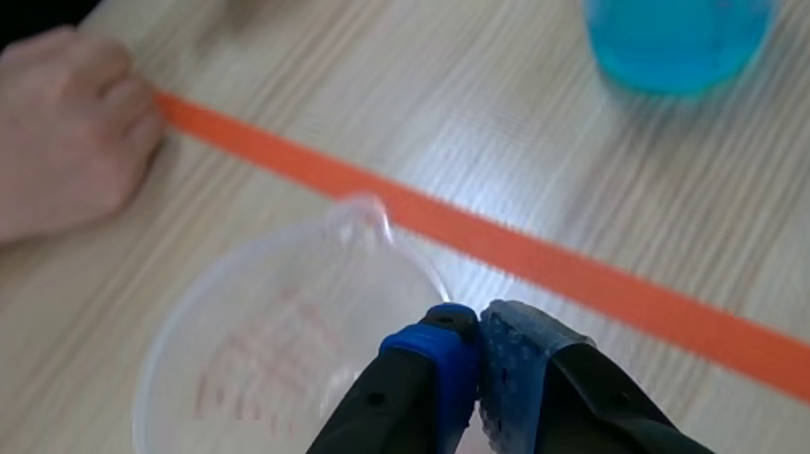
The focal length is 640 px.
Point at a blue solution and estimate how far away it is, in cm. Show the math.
Location: (679, 12)
Edge pixels: (586, 0), (773, 11)
Size in pixels = √((773 − 586)² + (11 − 0)²) = 187 px
True size ≈ 7.1 cm
Distance = focal length × true size ÷ size in pixels = 640 × 7.1 ÷ 187 = 24.3 cm
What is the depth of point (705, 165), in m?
0.255
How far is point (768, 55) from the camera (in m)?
0.269
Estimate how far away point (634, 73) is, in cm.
26.7
